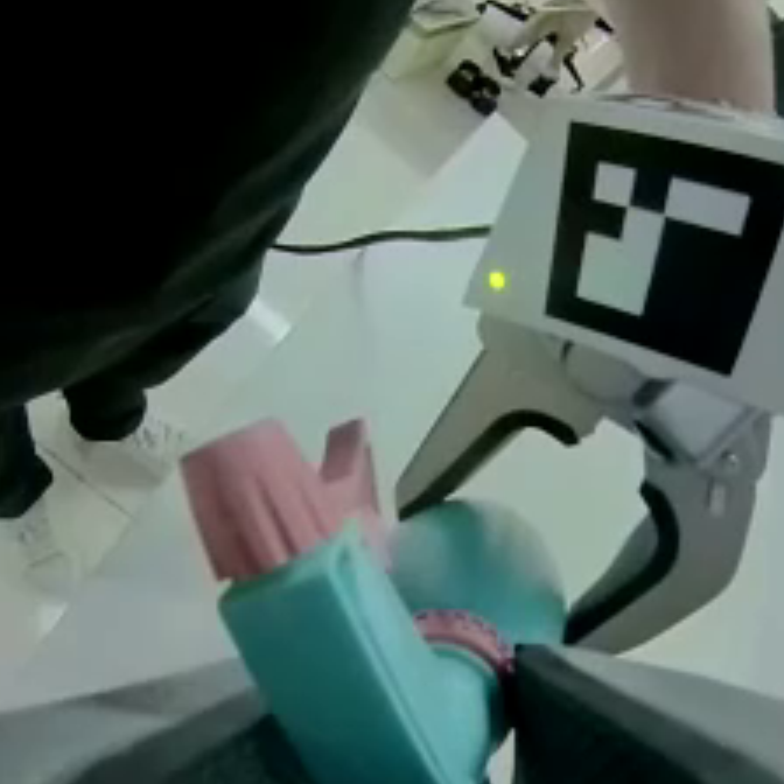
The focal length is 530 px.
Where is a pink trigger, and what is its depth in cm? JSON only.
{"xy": [257, 502], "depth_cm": 6.3}
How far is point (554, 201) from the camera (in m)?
0.123
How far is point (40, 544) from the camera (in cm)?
78.3
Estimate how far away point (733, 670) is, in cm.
50.4
